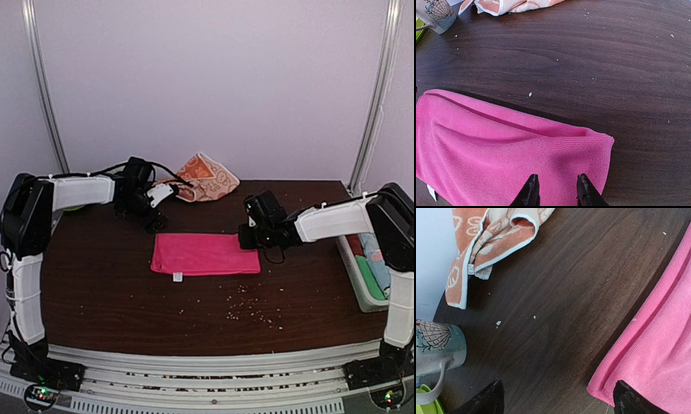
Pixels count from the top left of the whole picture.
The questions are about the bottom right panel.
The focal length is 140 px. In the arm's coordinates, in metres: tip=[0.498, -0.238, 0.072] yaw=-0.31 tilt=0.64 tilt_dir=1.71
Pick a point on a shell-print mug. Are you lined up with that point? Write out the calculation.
Shell-print mug: at (435, 345)
Going straight down, the gripper lands at: (575, 372)
Offset right in the picture ≈ -0.170 m
Offset up in the picture ≈ 0.018 m
Picture right, in the arm's axes = (cos(yaw), sin(yaw)) = (cos(-0.31), sin(-0.31)) = (0.952, -0.305)
Picture up, in the arm's axes = (-sin(yaw), cos(yaw)) = (0.305, 0.952)
Move = offset right · picture right + offset up · picture up = -0.170 · (0.952, -0.305) + 0.018 · (0.305, 0.952) = (-0.156, 0.069) m
New position = tip + move = (0.498, -0.238) + (-0.156, 0.069) = (0.342, -0.169) m
Distance to move = √((-0.156)² + 0.069²) = 0.171 m
Lined up (within 0.02 m)? 0.171 ≥ 0.02, so no
